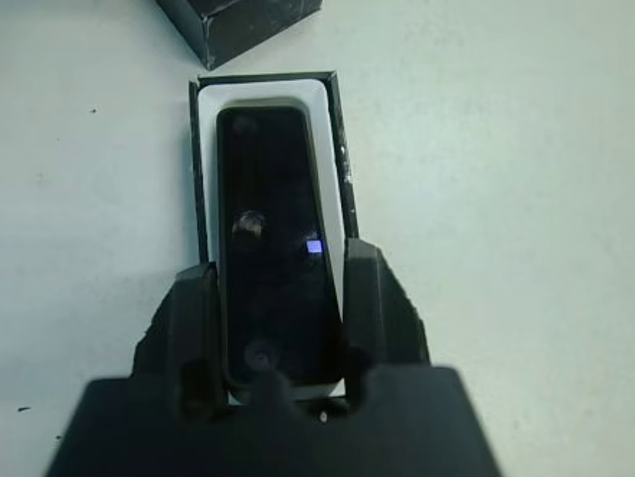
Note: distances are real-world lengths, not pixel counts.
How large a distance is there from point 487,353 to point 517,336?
0.043 ft

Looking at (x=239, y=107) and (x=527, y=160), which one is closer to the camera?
(x=239, y=107)

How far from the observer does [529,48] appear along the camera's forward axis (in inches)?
7.49

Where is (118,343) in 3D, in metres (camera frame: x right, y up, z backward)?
(-0.067, -0.035, -0.136)

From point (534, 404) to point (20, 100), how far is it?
214mm

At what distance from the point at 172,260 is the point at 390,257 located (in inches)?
3.07

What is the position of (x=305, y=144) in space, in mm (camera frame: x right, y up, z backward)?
(-3, 24, -114)

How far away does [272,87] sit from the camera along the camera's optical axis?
0.119 metres

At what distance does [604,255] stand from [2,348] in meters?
0.216

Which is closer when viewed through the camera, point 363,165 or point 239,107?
point 239,107

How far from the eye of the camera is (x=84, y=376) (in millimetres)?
131

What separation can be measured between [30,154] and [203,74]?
0.229 ft

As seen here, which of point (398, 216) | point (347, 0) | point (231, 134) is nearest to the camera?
point (231, 134)

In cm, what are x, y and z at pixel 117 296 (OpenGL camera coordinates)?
(-6.8, -2.0, -14.0)

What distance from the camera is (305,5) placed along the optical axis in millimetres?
172

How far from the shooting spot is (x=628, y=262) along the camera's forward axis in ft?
0.556

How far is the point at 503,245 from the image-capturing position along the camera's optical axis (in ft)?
0.539

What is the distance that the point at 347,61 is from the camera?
17.7 cm

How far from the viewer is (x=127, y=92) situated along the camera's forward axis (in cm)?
16.0

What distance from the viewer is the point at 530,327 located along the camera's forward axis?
157 mm

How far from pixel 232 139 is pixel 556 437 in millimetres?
144

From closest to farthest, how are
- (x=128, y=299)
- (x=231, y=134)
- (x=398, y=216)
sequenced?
(x=231, y=134), (x=128, y=299), (x=398, y=216)
